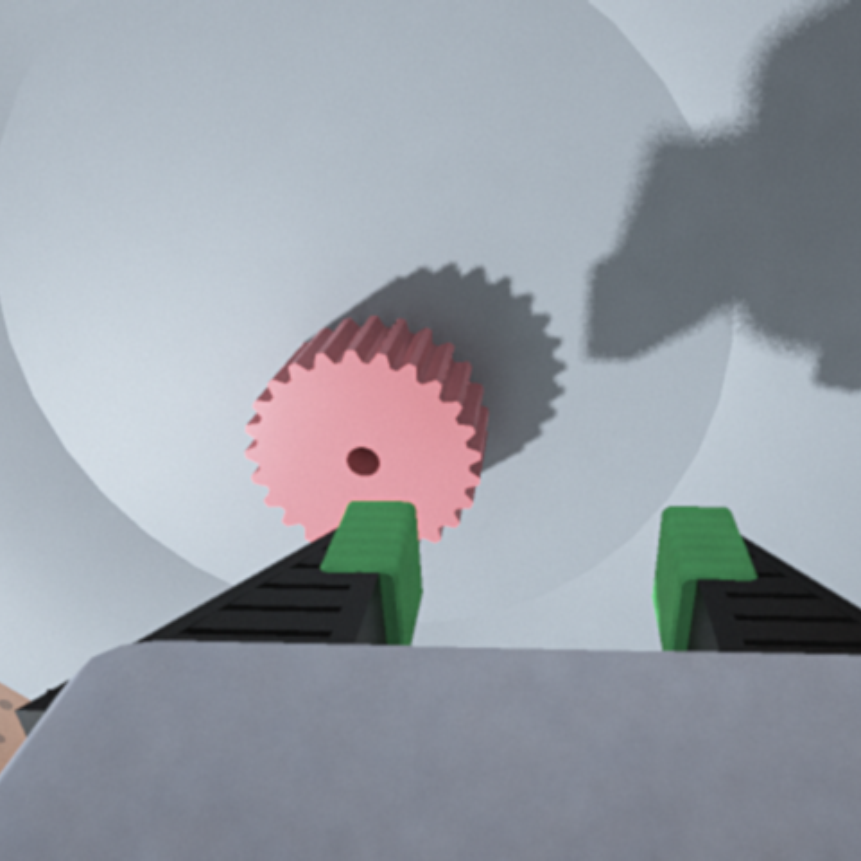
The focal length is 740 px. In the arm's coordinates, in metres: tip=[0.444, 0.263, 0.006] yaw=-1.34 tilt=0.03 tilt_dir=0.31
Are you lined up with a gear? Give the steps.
Gear: at (377, 417)
Spot straight below the gripper: (540, 423)
Offset right in the picture ≈ -0.031 m
Offset up in the picture ≈ 0.011 m
Picture right, in the arm's axes = (cos(yaw), sin(yaw)) = (cos(-1.34), sin(-1.34)) = (0.229, -0.973)
Picture up, in the arm's axes = (-sin(yaw), cos(yaw)) = (0.973, 0.229)
Move = offset right * picture right + offset up * picture up = -0.031 * (0.229, -0.973) + 0.011 * (0.973, 0.229) = (0.004, 0.033) m
New position = tip + move = (0.444, 0.263) + (0.004, 0.033) = (0.448, 0.296) m
Distance to move = sqrt(0.004^2 + 0.033^2) = 0.033 m
Lined up (within 0.02 m)? 0.033 >= 0.02, so no
